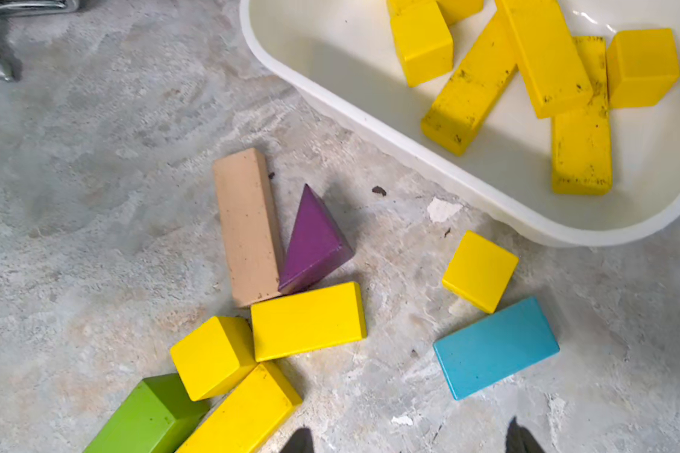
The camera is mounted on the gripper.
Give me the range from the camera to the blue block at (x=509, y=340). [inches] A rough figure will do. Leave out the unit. 8
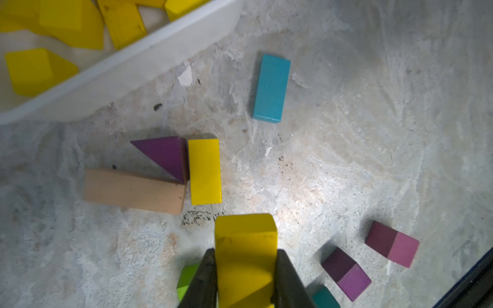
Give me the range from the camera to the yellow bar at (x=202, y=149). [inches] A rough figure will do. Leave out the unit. 7
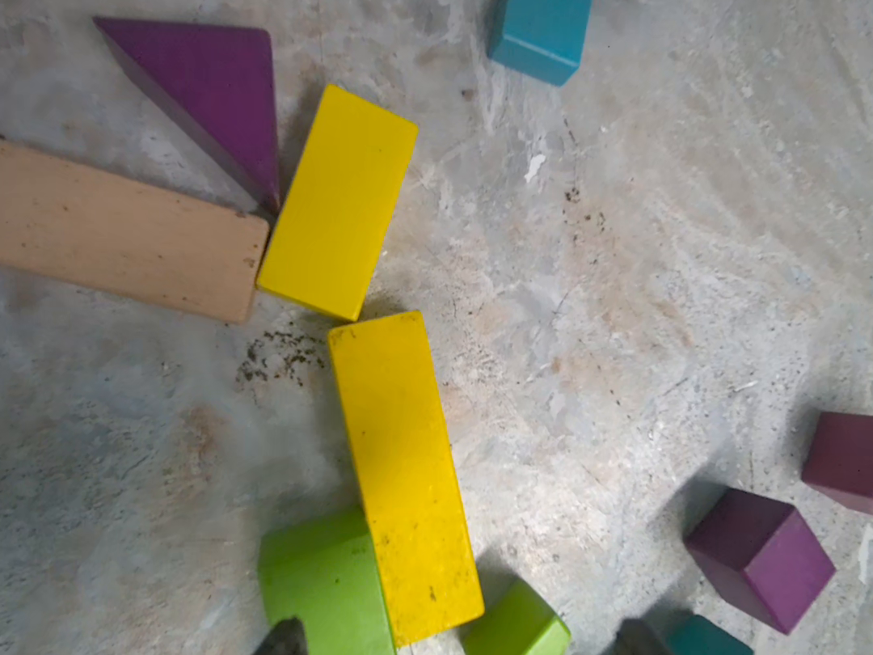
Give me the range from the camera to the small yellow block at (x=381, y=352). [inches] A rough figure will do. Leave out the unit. 6
